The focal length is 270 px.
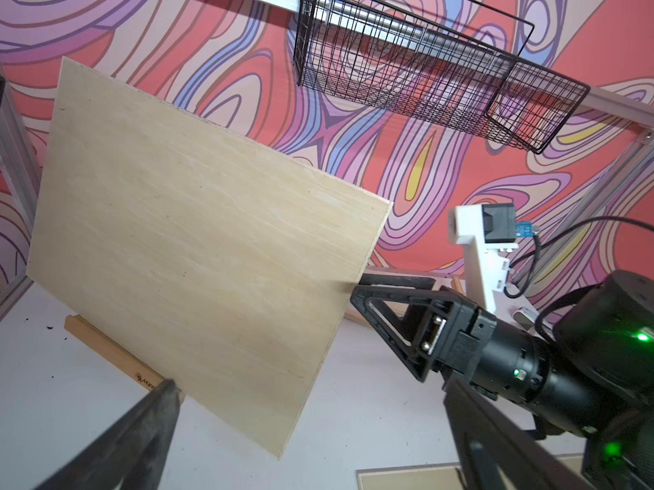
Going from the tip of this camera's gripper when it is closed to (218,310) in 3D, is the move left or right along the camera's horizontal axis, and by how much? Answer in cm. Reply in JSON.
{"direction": "left", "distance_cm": 11.5}

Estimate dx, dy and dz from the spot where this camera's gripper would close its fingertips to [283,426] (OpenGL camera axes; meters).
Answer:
(-0.044, -0.140, -0.210)

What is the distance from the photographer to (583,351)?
213mm

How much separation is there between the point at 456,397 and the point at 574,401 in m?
0.203

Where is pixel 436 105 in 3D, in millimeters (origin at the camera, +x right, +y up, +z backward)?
(206, 248, -531)

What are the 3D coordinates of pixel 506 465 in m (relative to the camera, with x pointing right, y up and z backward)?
(0.044, -0.051, -0.070)

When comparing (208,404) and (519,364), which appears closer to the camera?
(519,364)

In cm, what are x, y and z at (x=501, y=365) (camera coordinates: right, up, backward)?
(13.5, -8.8, -22.3)

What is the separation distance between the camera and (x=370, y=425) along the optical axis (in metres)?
0.425

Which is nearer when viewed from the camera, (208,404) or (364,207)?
(364,207)

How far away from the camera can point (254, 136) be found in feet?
1.691

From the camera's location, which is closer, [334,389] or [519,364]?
[519,364]

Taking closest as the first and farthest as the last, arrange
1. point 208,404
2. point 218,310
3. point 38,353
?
point 218,310, point 208,404, point 38,353

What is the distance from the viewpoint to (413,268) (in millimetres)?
786

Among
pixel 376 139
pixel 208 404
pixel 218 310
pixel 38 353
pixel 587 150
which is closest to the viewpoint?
pixel 218 310

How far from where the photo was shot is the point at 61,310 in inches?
16.38

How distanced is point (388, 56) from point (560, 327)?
0.450 meters

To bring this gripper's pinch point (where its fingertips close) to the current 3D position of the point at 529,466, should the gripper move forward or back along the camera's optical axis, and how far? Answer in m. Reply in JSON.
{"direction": "back", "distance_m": 0.032}

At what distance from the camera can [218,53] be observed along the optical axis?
43.1 centimetres

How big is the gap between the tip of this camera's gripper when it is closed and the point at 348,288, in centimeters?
17.6

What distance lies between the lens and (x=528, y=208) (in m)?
0.724

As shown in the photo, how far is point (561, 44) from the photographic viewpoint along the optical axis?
0.513m

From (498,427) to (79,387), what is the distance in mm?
488

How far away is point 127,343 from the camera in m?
0.325

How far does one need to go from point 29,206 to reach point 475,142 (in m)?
0.893

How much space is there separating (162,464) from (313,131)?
0.524 meters

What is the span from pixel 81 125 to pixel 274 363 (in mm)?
324
